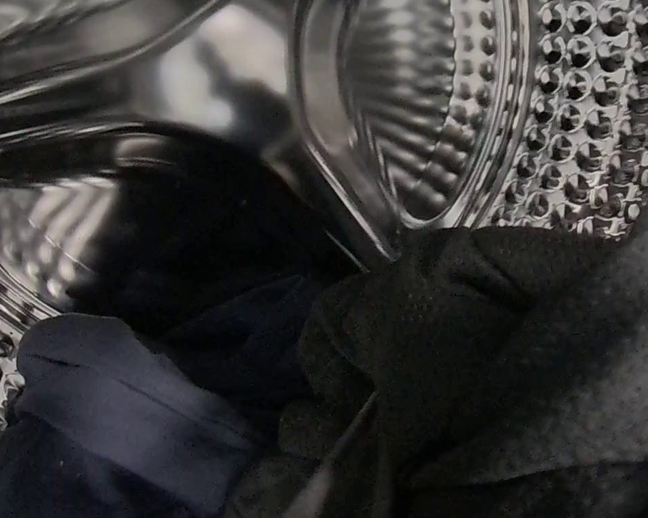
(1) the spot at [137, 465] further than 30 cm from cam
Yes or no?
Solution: No.
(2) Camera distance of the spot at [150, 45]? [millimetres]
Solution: Roughly 176 mm.
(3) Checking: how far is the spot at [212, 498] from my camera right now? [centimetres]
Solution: Roughly 13.8 cm.
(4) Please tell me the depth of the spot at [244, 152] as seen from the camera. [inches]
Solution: Roughly 8.8 in.
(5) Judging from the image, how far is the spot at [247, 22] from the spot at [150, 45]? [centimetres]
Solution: Roughly 5.7 cm.
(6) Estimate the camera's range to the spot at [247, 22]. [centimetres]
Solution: Roughly 18.2 cm.
